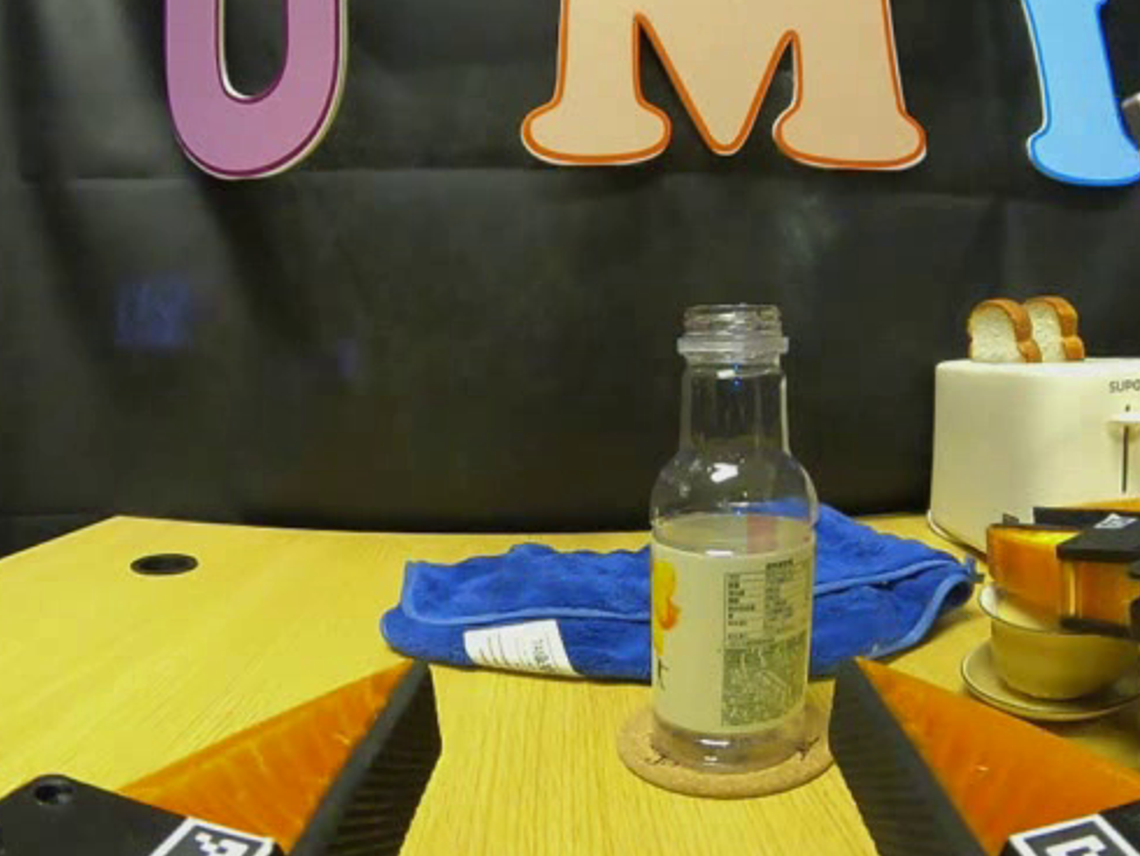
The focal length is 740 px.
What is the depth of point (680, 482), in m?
0.273
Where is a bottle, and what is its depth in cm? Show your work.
Location: (734, 510)
Edge pixels: (652, 538), (813, 538)
Size in pixels = 813 - 652 = 161 px
True size ≈ 6.0 cm
Depth = focal length * true size / size in pixels = 740 * 6.0 / 161 = 27.6 cm
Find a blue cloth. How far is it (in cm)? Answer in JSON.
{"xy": [568, 591], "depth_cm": 42.1}
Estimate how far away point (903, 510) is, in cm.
64.7
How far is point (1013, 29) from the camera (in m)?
0.606
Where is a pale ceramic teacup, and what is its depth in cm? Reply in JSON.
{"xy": [1055, 661], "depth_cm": 25.6}
